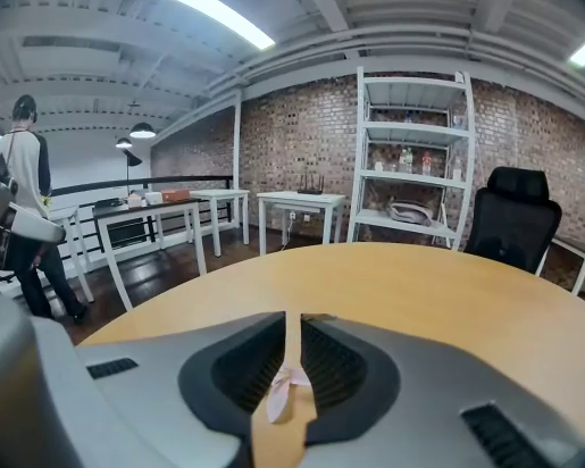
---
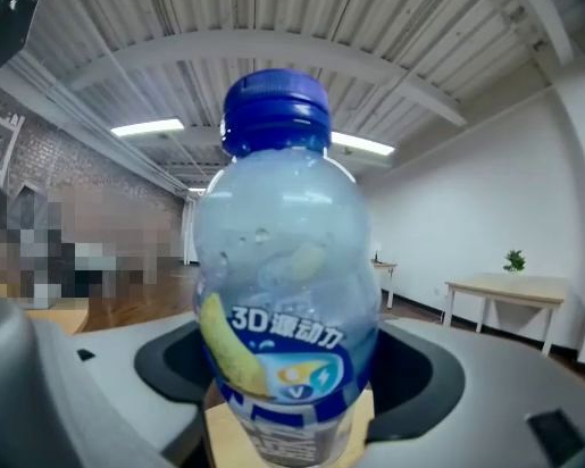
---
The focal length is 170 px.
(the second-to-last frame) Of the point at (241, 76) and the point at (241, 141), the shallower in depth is the point at (241, 76).
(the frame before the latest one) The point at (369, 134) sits 1.50 metres from the camera.
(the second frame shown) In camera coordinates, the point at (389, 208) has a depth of 3.30 metres.
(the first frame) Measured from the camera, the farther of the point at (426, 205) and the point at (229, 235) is the point at (229, 235).
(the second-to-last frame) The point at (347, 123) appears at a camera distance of 1.84 metres.
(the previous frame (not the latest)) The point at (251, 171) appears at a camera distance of 2.78 metres.
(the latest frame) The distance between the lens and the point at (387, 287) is 3.27 metres.
